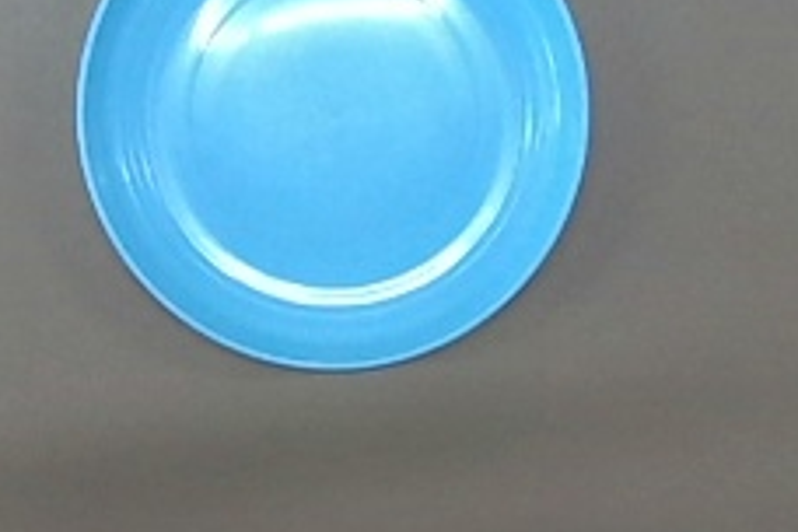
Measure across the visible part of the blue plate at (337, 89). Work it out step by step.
True span ≈ 19.6 cm
Edges: (78, 112), (586, 112)
Span in the image = 586 - 78 = 508 px
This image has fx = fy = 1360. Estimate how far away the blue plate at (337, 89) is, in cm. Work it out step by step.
Distance from the camera = focal length × true span / span in the image = 1360 × 19.6 / 508 = 52.5 cm
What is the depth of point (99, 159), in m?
0.526
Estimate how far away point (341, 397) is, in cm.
56.7
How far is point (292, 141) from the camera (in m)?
0.541
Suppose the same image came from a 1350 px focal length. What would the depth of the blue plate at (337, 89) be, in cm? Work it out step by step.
Distance from the camera = focal length × true span / span in the image = 1350 × 19.6 / 508 = 52.1 cm
